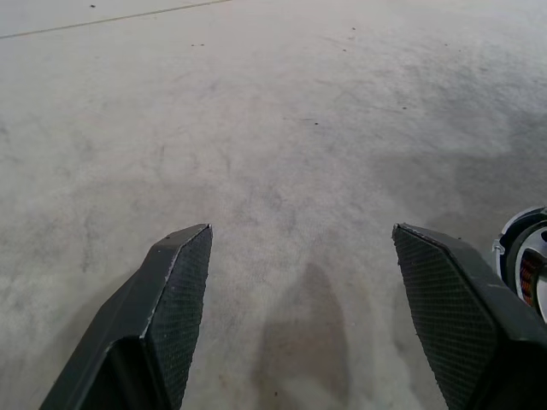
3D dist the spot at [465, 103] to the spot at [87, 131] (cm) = 22.3
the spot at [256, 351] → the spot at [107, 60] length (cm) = 19.4
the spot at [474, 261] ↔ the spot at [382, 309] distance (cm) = 5.2
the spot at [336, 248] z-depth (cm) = 13.2
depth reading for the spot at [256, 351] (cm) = 10.3
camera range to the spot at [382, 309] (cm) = 11.8
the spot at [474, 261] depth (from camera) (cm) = 7.3
